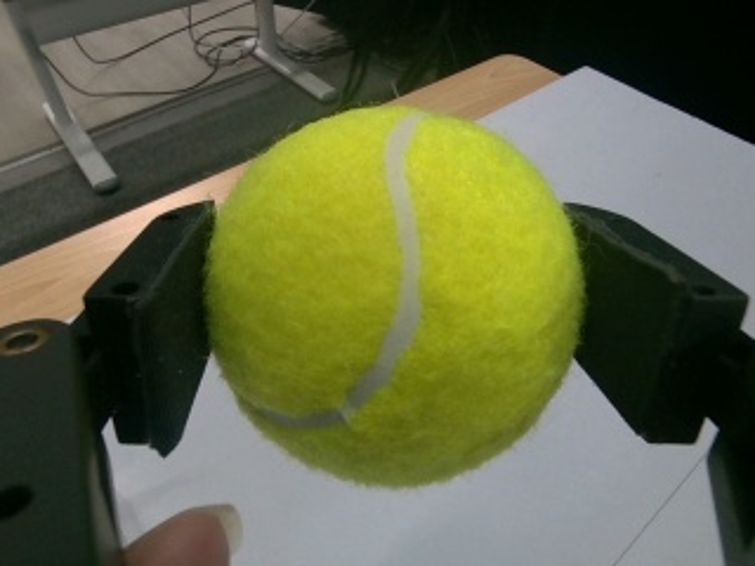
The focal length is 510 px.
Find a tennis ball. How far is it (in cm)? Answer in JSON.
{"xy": [392, 284], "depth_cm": 7.8}
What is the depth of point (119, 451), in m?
0.265
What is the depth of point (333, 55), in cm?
197.8
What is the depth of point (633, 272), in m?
0.086
